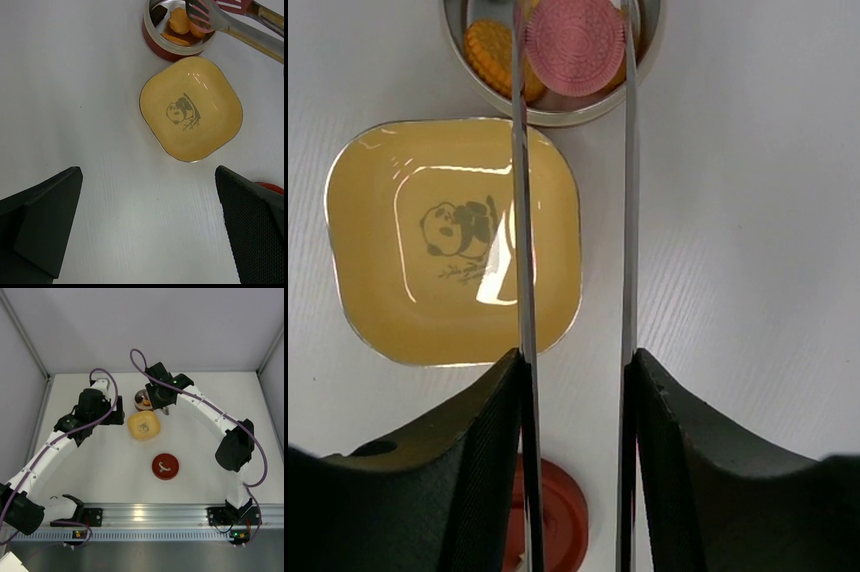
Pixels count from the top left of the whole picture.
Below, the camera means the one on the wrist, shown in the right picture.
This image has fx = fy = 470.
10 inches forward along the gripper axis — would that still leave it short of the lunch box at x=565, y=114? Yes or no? no
